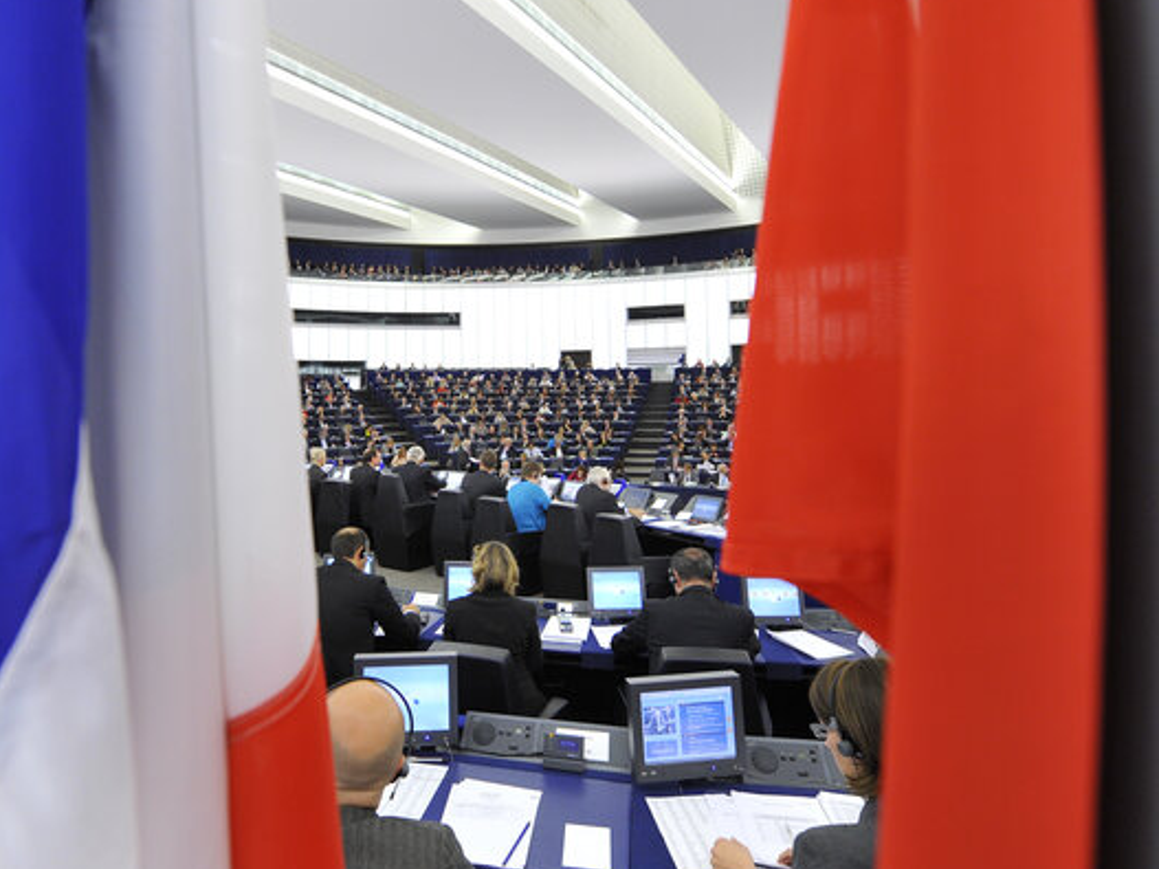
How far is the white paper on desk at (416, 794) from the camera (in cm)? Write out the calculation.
Endpoints: (378, 814), (447, 766)
Real size ≈ 29.7 cm
Size in the image = √((447 - 378)² + (814 - 766)²) = 84 px
Focal length ≈ 770 px
Depth = focal length × real size / size in the image = 770 × 29.7 / 84 = 272.2 cm
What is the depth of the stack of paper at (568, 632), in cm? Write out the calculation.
Endpoints: (540, 632), (589, 632)
Real size ≈ 29.5 cm
Size in the image = 589 - 540 = 49 px
Depth = focal length × real size / size in the image = 770 × 29.5 / 49 = 463.6 cm
